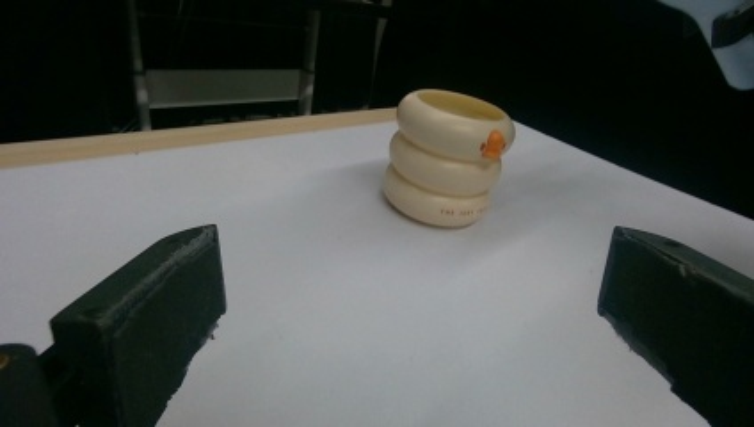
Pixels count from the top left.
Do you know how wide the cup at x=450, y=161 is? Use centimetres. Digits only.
9.6

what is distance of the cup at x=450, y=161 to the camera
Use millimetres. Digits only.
310

